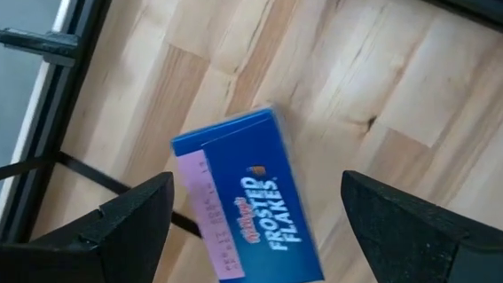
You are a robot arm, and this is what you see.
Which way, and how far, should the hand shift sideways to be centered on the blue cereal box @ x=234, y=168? 1.0 cm left
